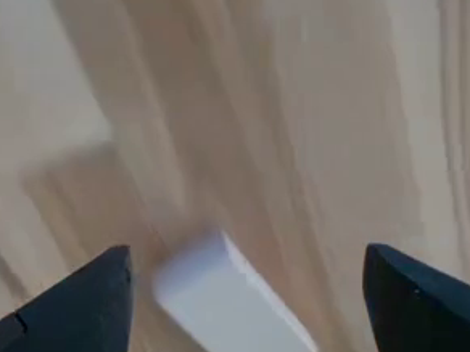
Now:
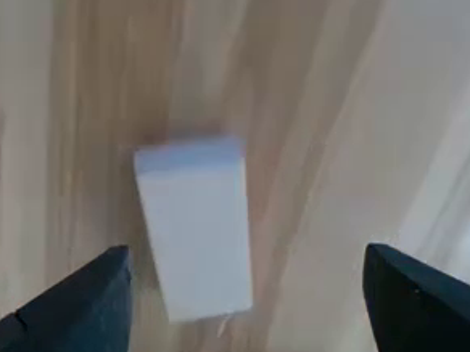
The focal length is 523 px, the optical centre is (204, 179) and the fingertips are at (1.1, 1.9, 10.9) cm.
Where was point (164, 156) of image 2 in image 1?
[174, 270]
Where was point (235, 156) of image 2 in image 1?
[230, 246]
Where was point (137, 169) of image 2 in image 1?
[157, 292]
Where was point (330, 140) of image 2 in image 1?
[307, 195]
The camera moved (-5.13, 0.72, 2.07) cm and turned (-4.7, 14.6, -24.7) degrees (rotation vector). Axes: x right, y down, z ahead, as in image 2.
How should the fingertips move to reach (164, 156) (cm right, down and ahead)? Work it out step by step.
In image 1: (174, 270)
Lens distortion: small
With the camera's turn undone = (174, 270) rotated by (4.7, -14.6, 24.7) degrees = (12, 180)
Parallax in x = 12 − 164 = -152 px
Pixels from centre = 12 − 204 = -192 px
Depth = (focal length × move right − pixels from centre × move ahead) / parallax = (523 × (-5.13) − (-192) × 2.07) / (-152) = (-2682.99 − (-397.44)) / (-152) = -2285.55 / (-152) = 15.0 cm
Right of the camera = (x − centre x) × depth / focal length = (164 − 204) × 15.0 / 523 = -1.1 cm
Down from the camera = (y − centre y) × depth / focal length = (156 − 179) × 15.0 / 523 = -0.7 cm
From the fingertips = (right, down, depth) − fingertips = (-1.1, -0.7, 15.0) − (1.1, 1.9, 10.9) = (-2.2, -2.6, 4.1) cm
Would closing now pinch that exact spot? no
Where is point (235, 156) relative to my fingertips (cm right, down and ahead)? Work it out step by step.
In image 1: (230, 246)
Lens distortion: small
With the camera's turn undone = (230, 246) rotated by (4.7, -14.6, 24.7) degrees = (78, 181)
Parallax in x = 78 − 235 = -157 px
Pixels from centre = 78 − 204 = -126 px
Depth = (focal length × move right − pixels from centre × move ahead) / parallax = (523 × (-5.13) − (-126) × 2.07) / (-157) = (-2682.99 − (-260.82)) / (-157) = -2422.17 / (-157) = 15.4 cm
Right of the camera = (x − centre x) × depth / focal length = (235 − 204) × 15.4 / 523 = 0.9 cm
Down from the camera = (y − centre y) × depth / focal length = (156 − 179) × 15.4 / 523 = -0.7 cm
From the fingertips = (right, down, depth) − fingertips = (0.9, -0.7, 15.4) − (1.1, 1.9, 10.9) = (-0.2, -2.6, 4.5) cm
Would closing now pinch that exact spot? no
